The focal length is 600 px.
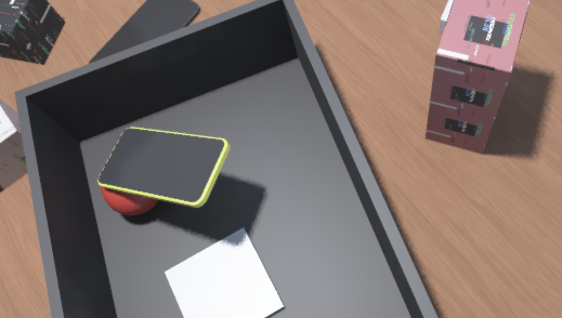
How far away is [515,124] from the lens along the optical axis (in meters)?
0.642

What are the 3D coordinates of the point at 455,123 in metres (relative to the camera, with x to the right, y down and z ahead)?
(0.177, -0.036, 0.594)

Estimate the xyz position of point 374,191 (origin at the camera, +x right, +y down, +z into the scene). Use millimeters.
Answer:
(81, 29, 517)

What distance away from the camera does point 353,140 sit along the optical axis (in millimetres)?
539

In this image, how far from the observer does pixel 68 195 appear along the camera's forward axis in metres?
0.632

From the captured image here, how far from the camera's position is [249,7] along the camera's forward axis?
614 millimetres

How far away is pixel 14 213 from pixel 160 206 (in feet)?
0.573

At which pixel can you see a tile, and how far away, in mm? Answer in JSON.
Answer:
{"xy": [223, 291], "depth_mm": 619}

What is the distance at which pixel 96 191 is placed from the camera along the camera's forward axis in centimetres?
69.5

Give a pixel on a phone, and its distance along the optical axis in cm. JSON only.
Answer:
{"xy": [165, 166], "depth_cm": 58.1}

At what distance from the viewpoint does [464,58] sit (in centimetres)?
48.6

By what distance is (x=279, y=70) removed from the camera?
2.347 feet

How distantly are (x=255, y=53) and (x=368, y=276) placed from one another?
278 mm

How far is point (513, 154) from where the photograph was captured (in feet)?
2.069
